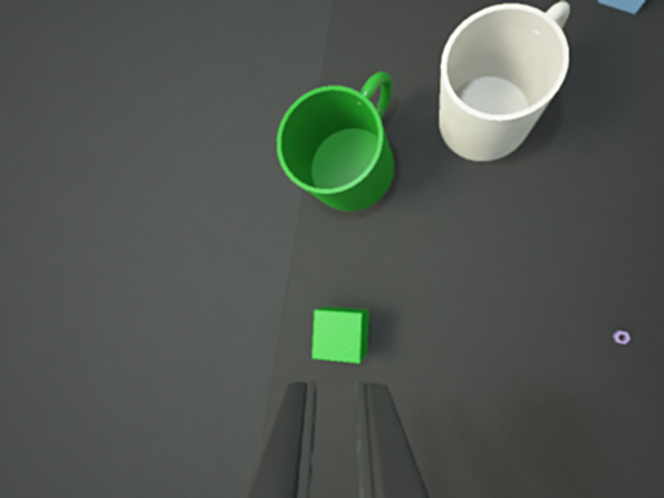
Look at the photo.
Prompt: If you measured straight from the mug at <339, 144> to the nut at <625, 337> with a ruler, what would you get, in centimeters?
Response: The distance is about 31.7 cm.

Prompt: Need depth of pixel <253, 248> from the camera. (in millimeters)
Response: That's 1259 mm.

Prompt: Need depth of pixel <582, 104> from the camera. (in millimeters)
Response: About 378 mm from the camera.

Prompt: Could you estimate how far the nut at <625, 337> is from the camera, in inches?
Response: Around 14.0 in.

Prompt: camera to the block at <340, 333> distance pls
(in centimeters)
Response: 37.4 cm.

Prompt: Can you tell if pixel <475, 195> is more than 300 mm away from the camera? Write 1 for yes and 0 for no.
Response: 1

